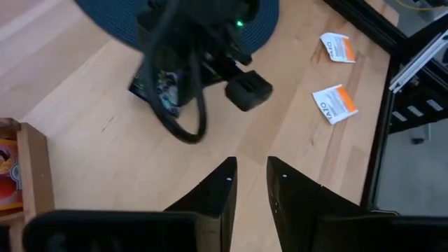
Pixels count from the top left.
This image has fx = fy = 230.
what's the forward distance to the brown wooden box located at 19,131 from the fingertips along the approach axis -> 0.096m
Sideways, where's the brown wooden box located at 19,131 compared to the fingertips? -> left 0.201m
